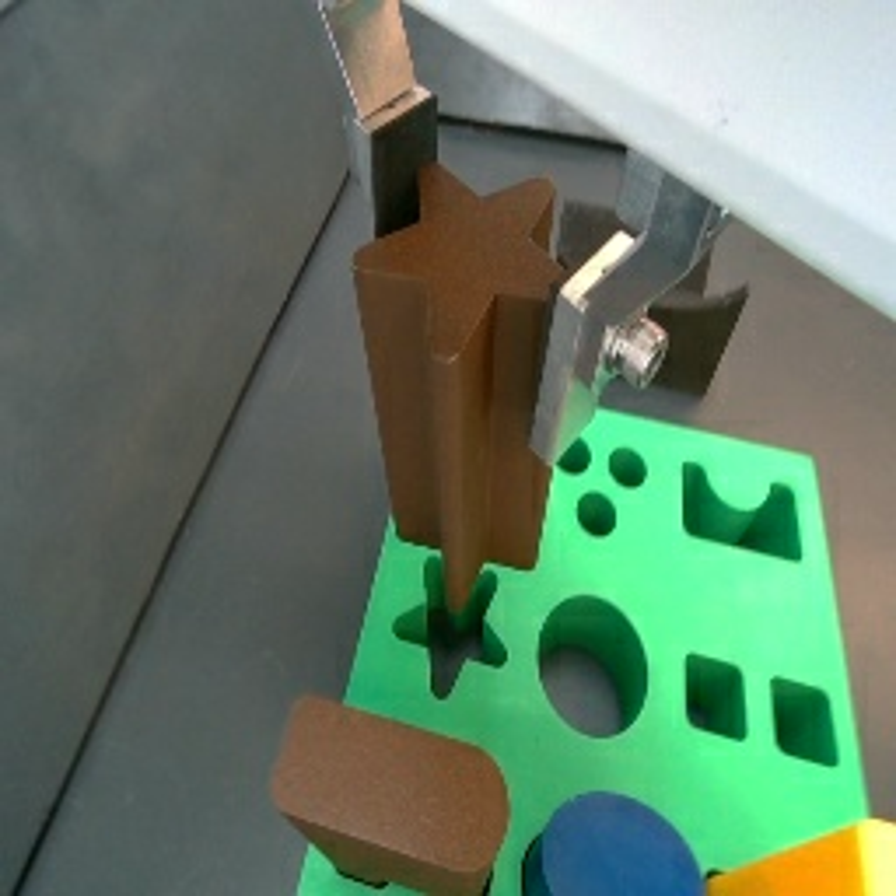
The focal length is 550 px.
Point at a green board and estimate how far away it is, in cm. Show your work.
Location: (691, 568)
Endpoints: (346, 691), (834, 615)
Size in the image = sqrt((834 - 346)**2 + (691 - 615)**2) = 494 px
Physical size ~ 24.1 cm
Depth = focal length * physical size / size in the image = 550 * 24.1 / 494 = 26.8 cm
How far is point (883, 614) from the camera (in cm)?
32.0
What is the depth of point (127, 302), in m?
0.348
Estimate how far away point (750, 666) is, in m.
0.258
